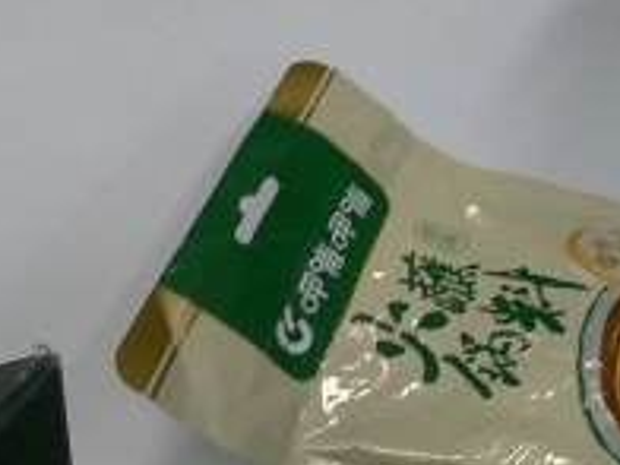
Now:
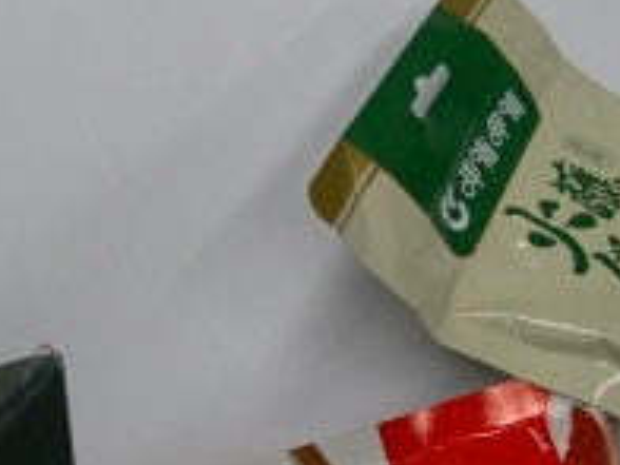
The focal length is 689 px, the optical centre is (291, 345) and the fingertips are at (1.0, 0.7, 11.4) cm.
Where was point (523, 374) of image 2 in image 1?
out of view
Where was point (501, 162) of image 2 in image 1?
[346, 266]
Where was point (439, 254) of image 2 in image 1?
[275, 388]
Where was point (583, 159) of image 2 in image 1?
[436, 247]
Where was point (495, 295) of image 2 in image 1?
[340, 420]
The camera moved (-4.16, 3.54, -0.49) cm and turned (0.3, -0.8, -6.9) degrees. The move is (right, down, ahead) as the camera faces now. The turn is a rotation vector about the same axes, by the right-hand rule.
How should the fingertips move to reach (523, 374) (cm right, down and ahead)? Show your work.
In image 1: out of view, so can't triangulate
Depth ≈ 17.3 cm
Right of the camera = (x - centre x) * depth / focal length = (523 - 291) * 17.3 / 689 = 5.8 cm
Down from the camera = (y - centre y) * depth / focal length = (374 - 345) * 17.3 / 689 = 0.7 cm
Offset = (right, down, depth) - fingertips = (5.8, 0.7, 17.3) - (1.0, 0.7, 11.4) = (4.8, 0.0, 5.9) cm
If I closed now, would that point be between the fingertips? no
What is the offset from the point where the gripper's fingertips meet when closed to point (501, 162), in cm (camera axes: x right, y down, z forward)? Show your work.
In image 1: (346, 266)
Lens distortion: small
Without the rotation = (346, 266) rotated by (-0.3, 0.8, 6.9) degrees = (365, 277)
Disparity in x = 365 - 501 = -136 px
Pixels from centre = 365 - 291 = 74 px
Depth = (focal length * move right - pixels from centre * move ahead) / disparity = (689 * (-4.16) - 74 * (-0.49)) / (-136) = (-2866.24 - (-36.26)) / (-136) = -2829.98 / (-136) = 20.8 cm
Right of the camera = (x - centre x) * depth / focal length = (501 - 291) * 20.8 / 689 = 6.3 cm
Down from the camera = (y - centre y) * depth / focal length = (162 - 345) * 20.8 / 689 = -5.5 cm
Offset = (right, down, depth) - fingertips = (6.3, -5.5, 20.8) - (1.0, 0.7, 11.4) = (5.3, -6.2, 9.4) cm
If I closed now, would that point be between the fingertips? no
